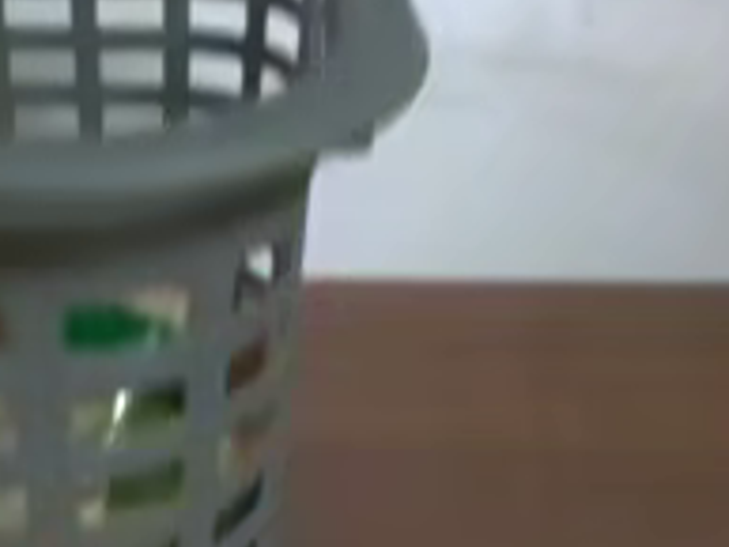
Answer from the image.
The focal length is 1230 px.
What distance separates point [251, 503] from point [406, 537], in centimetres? The actual distance between point [251, 503] and point [406, 537] is close to 23.0 centimetres.
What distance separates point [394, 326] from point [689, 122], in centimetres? The actual distance between point [394, 326] and point [689, 122] is close to 19.1 centimetres.
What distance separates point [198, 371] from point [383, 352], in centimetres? The actual distance between point [198, 371] and point [383, 352] is close to 40.0 centimetres.
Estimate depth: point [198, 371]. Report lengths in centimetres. The distance between the lens and point [198, 371] is 25.0 centimetres.
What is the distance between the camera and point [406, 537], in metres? Seen from the camera, point [406, 537] lies at a depth of 0.528 metres.
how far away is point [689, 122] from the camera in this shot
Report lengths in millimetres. Point [689, 122] sits 677 millimetres from the camera.
